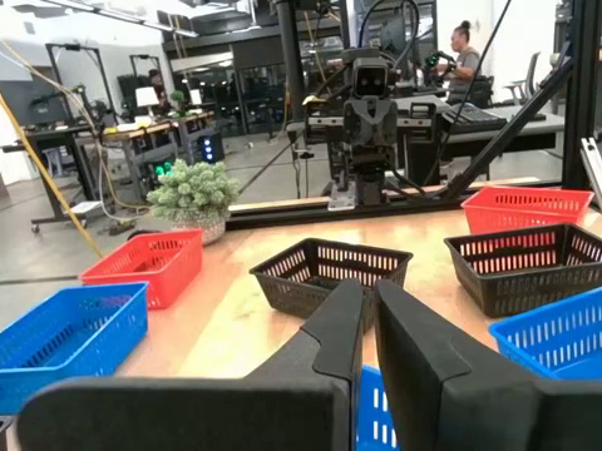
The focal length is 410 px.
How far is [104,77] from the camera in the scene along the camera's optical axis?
4.38m

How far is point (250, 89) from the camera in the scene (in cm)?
446.9

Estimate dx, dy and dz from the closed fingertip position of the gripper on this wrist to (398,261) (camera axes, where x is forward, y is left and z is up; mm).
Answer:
(354, -95, -21)

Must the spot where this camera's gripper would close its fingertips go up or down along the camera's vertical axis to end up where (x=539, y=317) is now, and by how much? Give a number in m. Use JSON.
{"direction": "down", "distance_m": 0.053}

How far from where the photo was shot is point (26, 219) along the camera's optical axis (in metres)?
4.69

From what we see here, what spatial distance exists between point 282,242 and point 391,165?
24.2 centimetres

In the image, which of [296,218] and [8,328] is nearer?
[8,328]

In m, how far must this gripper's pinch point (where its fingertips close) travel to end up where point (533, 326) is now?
0.27

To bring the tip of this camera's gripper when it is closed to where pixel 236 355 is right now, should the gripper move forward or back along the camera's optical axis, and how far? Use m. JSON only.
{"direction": "forward", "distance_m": 0.307}

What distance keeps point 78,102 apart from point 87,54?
1135 millimetres

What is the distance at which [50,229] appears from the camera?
13.798 feet

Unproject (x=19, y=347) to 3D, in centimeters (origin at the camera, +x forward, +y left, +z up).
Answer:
(42.1, 28.1, -12.3)

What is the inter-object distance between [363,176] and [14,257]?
378.1cm

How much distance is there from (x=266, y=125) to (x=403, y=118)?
13.485 feet

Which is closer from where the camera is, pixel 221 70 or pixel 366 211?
pixel 366 211

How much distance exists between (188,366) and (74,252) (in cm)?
353.7

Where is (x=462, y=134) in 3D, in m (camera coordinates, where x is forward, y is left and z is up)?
(1.044, -0.424, 0.239)

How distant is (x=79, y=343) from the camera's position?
18.45 inches

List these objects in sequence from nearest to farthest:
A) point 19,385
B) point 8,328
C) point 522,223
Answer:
point 19,385 → point 8,328 → point 522,223

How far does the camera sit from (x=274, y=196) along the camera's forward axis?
3095mm

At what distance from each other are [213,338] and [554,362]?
0.33 meters

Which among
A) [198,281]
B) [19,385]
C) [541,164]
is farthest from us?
[541,164]

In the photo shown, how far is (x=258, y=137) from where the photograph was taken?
4.59 m

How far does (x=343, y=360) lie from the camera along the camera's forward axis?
0.206 ft

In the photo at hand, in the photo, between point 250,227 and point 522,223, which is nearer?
point 522,223

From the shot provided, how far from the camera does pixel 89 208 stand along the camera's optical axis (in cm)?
379.0

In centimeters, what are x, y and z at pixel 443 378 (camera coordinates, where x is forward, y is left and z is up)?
(5.7, -2.1, -2.2)
